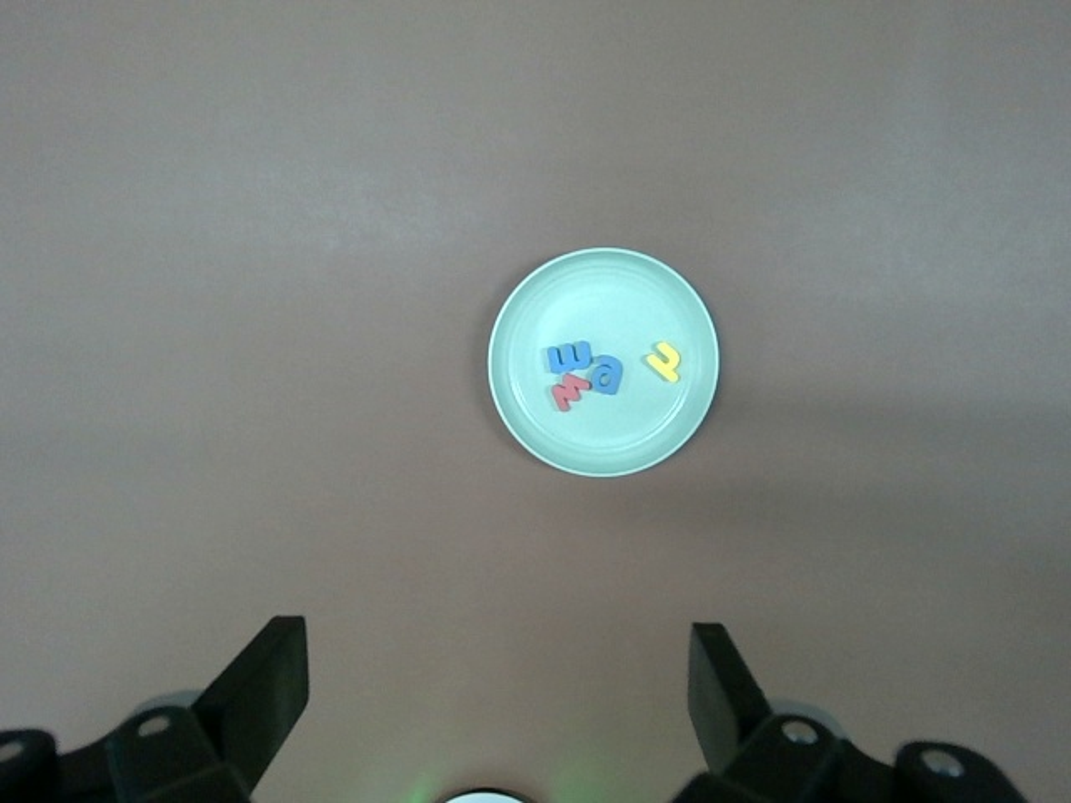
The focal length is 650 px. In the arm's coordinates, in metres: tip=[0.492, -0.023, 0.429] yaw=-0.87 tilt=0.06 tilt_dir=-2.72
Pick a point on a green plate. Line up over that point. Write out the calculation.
Green plate: pixel (611, 300)
Going straight down, the gripper lands at: (538, 406)
Error right in the image: about 0.066 m
Error up in the image: about 0.094 m
Image right, in the arm's axes = (cos(yaw), sin(yaw)) = (cos(-0.87), sin(-0.87)) = (0.645, -0.764)
Image up, in the arm's axes = (-sin(yaw), cos(yaw)) = (0.764, 0.645)
Move = error right * image right + error up * image up = 0.066 * (0.645, -0.764) + 0.094 * (0.764, 0.645) = (0.114, 0.010) m
New position = tip + move = (0.492, -0.023) + (0.114, 0.010) = (0.606, -0.013) m
Length of the move = sqrt(0.114^2 + 0.010^2) = 0.114 m
Lined up already (within 0.02 m)? 0.114 >= 0.02, so no
